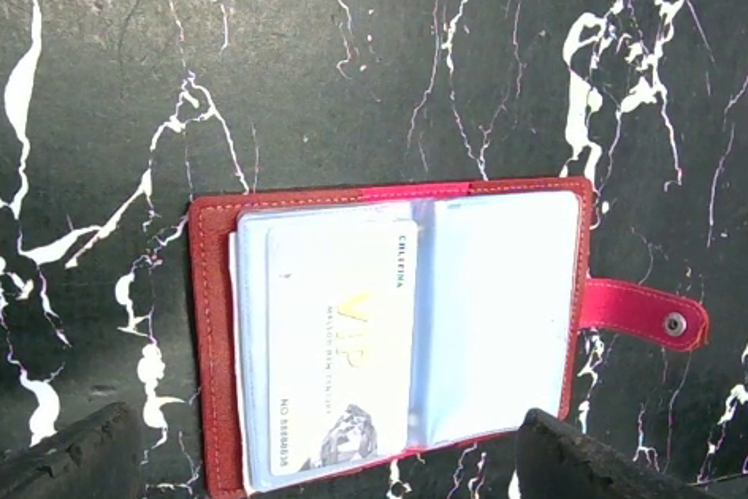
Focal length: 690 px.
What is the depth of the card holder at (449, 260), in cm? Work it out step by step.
Real size ≈ 9.8 cm
Edge pixels: (442, 184), (459, 440)
Size in pixels = sqrt((459 - 442)^2 + (440 - 184)^2) = 257 px
Depth = focal length * real size / size in pixels = 690 * 9.8 / 257 = 26.3 cm
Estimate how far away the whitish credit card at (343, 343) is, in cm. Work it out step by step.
Real size ≈ 8.4 cm
Edge pixels: (343, 227), (343, 463)
Size in pixels = 463 - 227 = 236 px
Depth = focal length * real size / size in pixels = 690 * 8.4 / 236 = 24.6 cm
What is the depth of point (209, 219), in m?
0.21
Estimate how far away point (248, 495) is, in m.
0.24
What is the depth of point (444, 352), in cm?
25.3
